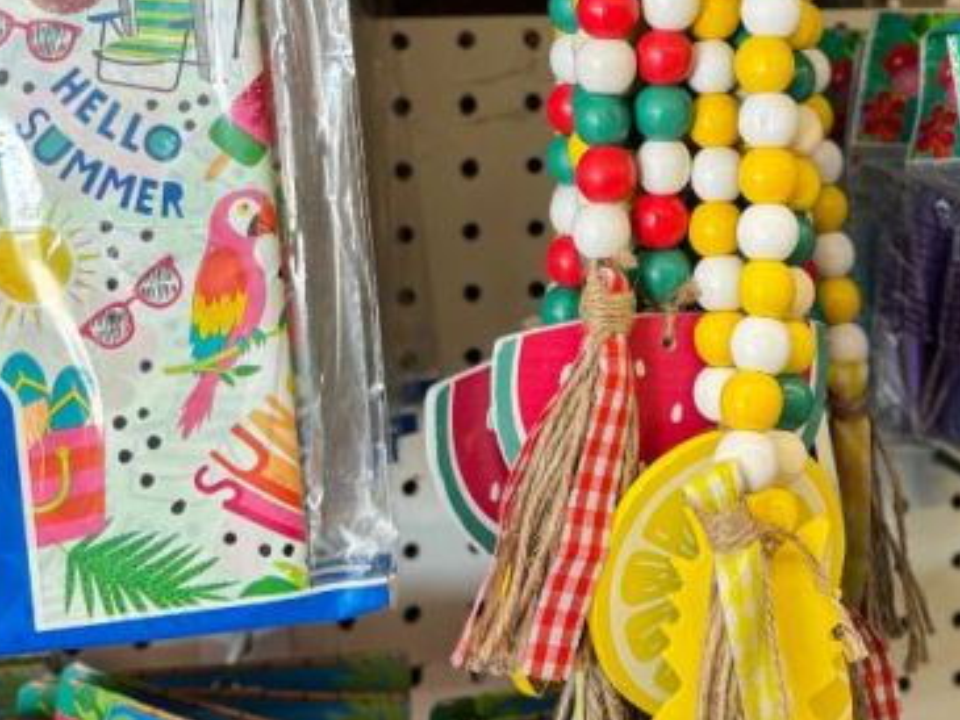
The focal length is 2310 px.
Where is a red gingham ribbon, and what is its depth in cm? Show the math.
Position in the image: (585, 508)
Opposite edges: (548, 681), (627, 282)
Apparent size = √((627 - 548)² + (681 - 282)²) = 407 px
Physical size ≈ 12.1 cm
Depth = focal length × physical size / apparent size = 2310 × 12.1 / 407 = 68.7 cm
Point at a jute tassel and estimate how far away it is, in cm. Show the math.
Position in the image: (558, 503)
Opposite edges: (511, 671), (622, 277)
Apparent size = √((622 - 511)² + (671 - 277)²) = 409 px
Physical size ≈ 12.2 cm
Depth = focal length × physical size / apparent size = 2310 × 12.2 / 409 = 68.9 cm
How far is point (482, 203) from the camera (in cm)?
92.3
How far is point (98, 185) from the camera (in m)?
0.71
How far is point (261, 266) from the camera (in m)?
0.71
